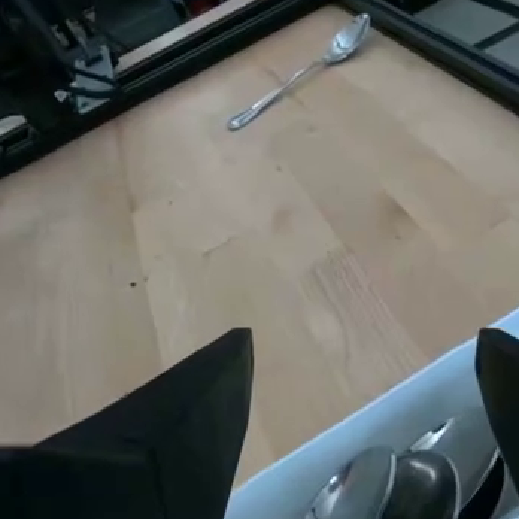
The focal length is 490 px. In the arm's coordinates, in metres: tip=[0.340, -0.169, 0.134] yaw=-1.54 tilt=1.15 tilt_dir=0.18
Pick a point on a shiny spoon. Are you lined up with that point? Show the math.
Shiny spoon: pixel (424, 500)
Going straight down, the gripper lands at: (432, 480)
Offset right in the picture ≈ -0.004 m
Offset up in the picture ≈ -0.006 m
Picture right, in the arm's axes = (cos(yaw), sin(yaw)) = (cos(-1.54), sin(-1.54)) = (0.031, -1.000)
Picture up, in the arm's axes = (-sin(yaw), cos(yaw)) = (1.000, 0.031)
Move = offset right × picture right + offset up × picture up = -0.004 × (0.031, -1.000) + (-0.006) × (1.000, 0.031) = (-0.006, 0.004) m
New position = tip + move = (0.340, -0.169) + (-0.006, 0.004) = (0.334, -0.165) m
Length of the move = √((-0.006)² + 0.004²) = 0.007 m
Lined up (within 0.02 m)? 0.007 < 0.02, so yes
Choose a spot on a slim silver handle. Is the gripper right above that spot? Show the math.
Slim silver handle: pixel (237, 121)
Going straight down, the gripper lands at: (432, 480)
Offset right in the picture ≈ -0.140 m
Offset up in the picture ≈ 0.370 m
Picture right, in the arm's axes = (cos(yaw), sin(yaw)) = (cos(-1.54), sin(-1.54)) = (0.031, -1.000)
Picture up, in the arm's axes = (-sin(yaw), cos(yaw)) = (1.000, 0.031)
Move = offset right × picture right + offset up × picture up = -0.140 × (0.031, -1.000) + 0.370 × (1.000, 0.031) = (0.366, 0.151) m
New position = tip + move = (0.340, -0.169) + (0.366, 0.151) = (0.706, -0.018) m
Length of the move = √(0.366² + 0.151²) = 0.396 m
Lined up (within 0.02 m)? 0.396 ≥ 0.02, so no
